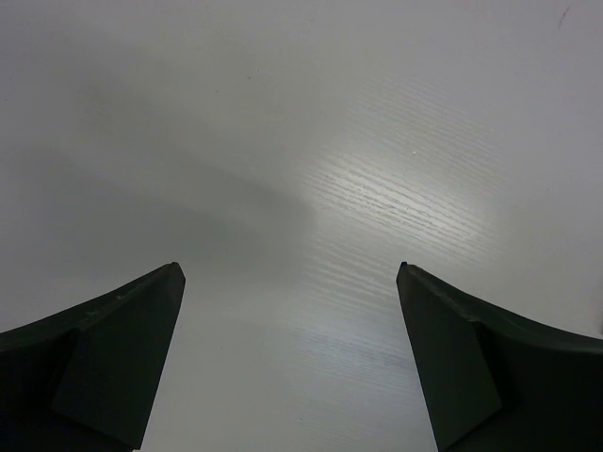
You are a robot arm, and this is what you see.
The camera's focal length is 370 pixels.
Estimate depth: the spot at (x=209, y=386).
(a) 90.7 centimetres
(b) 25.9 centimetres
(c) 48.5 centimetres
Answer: b
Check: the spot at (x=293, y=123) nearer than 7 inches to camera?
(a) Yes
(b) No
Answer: b
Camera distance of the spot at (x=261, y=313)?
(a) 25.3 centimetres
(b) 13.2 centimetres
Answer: a
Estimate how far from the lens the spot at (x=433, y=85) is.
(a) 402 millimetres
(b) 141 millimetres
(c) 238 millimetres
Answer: c
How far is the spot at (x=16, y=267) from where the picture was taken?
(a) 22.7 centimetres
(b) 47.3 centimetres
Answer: a
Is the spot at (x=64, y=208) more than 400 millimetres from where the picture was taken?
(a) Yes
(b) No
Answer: b
